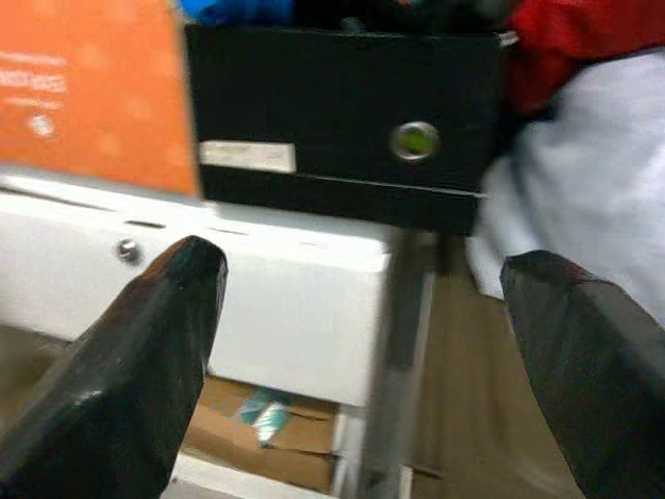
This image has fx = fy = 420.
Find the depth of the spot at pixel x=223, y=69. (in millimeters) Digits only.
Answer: 257
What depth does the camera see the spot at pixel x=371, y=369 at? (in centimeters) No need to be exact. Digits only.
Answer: 35
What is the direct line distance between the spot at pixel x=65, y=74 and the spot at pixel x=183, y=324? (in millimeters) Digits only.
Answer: 310
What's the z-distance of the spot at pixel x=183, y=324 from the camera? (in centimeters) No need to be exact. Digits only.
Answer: 7
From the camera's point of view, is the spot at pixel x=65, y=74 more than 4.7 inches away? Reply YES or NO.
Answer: YES
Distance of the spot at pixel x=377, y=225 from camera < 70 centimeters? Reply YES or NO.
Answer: YES
